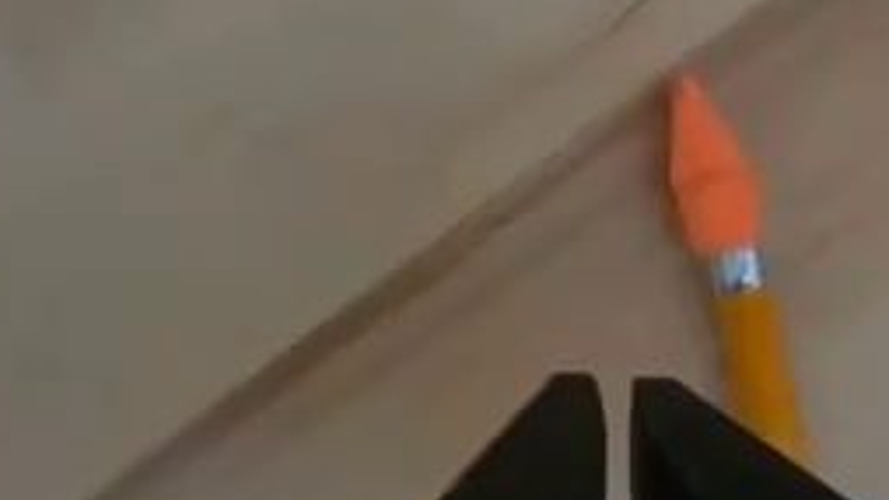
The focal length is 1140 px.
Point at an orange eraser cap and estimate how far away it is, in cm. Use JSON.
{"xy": [712, 176], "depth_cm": 15.9}
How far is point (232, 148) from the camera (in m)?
0.151
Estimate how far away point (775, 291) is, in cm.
16.2
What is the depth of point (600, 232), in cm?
15.8
